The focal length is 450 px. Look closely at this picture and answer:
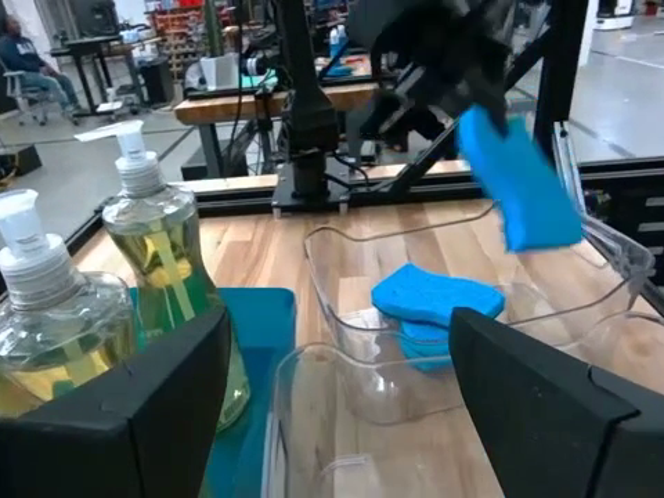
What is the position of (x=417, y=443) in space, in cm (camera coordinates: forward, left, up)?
(34.8, -6.5, -15.0)

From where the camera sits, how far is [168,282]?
0.304 meters

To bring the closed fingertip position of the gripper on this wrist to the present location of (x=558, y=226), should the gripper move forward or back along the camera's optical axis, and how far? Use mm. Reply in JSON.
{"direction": "forward", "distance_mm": 214}

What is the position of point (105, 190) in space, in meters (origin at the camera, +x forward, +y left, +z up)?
(3.425, 1.781, 0.464)

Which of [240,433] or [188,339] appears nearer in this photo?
[188,339]

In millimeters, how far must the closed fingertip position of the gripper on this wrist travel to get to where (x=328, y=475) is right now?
263

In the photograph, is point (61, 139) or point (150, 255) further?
point (61, 139)

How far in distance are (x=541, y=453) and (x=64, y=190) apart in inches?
162.34

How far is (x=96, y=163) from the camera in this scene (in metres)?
4.048

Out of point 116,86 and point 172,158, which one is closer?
point 172,158

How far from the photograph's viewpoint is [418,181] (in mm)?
753

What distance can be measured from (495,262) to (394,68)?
0.297 meters

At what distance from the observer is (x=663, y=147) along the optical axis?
3.073 metres

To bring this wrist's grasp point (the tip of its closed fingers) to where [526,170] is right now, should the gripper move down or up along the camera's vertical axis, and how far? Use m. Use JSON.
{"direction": "up", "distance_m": 0.076}

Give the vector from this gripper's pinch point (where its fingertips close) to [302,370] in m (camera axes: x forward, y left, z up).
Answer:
(0.316, 0.033, -0.095)

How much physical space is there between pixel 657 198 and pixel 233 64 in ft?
5.282

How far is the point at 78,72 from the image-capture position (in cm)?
505.0

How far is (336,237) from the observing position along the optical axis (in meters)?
0.651

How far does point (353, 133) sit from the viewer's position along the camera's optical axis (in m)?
0.396

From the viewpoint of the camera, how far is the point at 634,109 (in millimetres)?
3844

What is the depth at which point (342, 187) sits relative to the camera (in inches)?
29.32

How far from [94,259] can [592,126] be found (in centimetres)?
387.9

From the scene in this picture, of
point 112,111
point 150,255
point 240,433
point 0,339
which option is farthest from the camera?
point 112,111

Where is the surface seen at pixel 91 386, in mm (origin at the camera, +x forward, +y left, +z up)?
(63, 35, -20)

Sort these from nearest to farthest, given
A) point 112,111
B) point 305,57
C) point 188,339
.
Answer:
point 188,339, point 305,57, point 112,111

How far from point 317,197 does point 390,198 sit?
0.118m

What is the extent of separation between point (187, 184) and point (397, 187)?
432 mm
